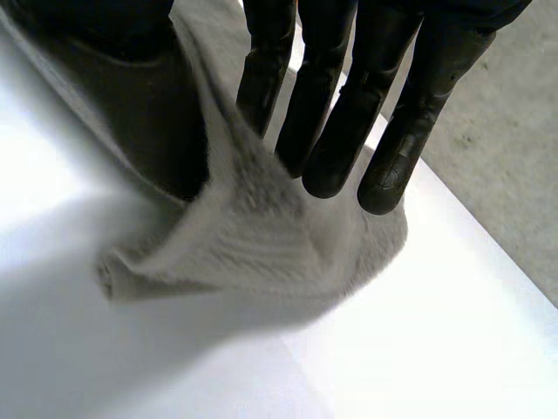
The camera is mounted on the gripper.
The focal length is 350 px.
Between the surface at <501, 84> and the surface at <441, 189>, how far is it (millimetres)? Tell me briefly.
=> The actual distance between the surface at <441, 189> and the surface at <501, 84> is close to 187mm.
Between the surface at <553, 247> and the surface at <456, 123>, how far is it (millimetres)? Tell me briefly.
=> The actual distance between the surface at <456, 123> and the surface at <553, 247> is close to 250mm.
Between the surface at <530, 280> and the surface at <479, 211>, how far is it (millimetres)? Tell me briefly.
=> The actual distance between the surface at <479, 211> and the surface at <530, 280> is close to 136mm.
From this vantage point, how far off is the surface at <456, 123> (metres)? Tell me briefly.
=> The surface at <456, 123> sits 0.584m from the camera.
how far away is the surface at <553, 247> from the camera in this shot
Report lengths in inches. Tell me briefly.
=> From the lens, the surface at <553, 247> is about 21.4in away.
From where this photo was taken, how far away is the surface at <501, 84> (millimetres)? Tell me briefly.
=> Seen from the camera, the surface at <501, 84> lies at a depth of 537mm.
